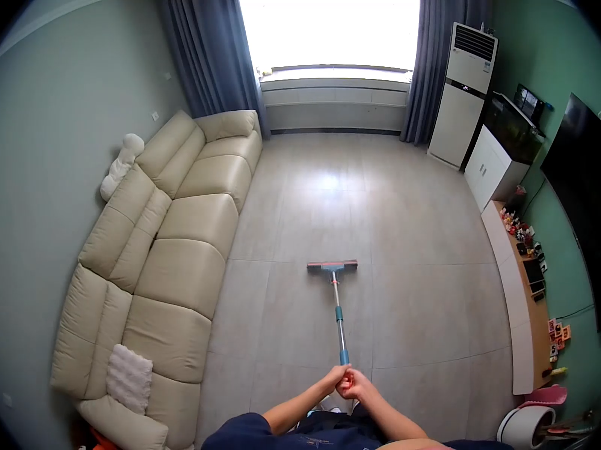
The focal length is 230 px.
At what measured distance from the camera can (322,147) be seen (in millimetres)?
2655

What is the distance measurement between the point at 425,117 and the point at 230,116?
2.37m

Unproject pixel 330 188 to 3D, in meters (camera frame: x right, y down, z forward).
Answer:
(0.300, -0.374, 2.318)

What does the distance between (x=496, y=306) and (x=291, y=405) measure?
1.80 m

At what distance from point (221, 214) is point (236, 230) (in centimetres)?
28.1

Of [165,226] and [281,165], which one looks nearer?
[165,226]

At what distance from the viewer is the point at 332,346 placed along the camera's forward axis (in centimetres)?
140.5

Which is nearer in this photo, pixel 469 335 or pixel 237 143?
pixel 469 335

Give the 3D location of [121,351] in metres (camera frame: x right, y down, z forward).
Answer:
(-1.200, 0.829, 1.011)

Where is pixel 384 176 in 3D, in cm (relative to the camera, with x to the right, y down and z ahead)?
(86.9, -50.9, 225.8)

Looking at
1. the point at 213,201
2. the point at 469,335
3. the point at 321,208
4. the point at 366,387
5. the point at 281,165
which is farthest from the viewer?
the point at 281,165

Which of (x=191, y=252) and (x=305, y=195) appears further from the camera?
(x=305, y=195)

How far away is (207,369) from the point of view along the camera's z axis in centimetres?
132.3

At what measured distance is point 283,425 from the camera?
0.40 meters

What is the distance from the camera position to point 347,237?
1.95 meters

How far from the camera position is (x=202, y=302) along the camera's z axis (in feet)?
4.85

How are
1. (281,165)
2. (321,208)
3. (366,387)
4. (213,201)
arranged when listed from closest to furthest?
1. (366,387)
2. (213,201)
3. (321,208)
4. (281,165)

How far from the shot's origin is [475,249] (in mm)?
1635

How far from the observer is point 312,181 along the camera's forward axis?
2.36 metres

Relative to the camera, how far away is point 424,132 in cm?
249.4

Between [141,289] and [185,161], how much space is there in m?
1.34

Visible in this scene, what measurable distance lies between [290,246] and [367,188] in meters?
0.98

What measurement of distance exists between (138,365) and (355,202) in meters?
2.22
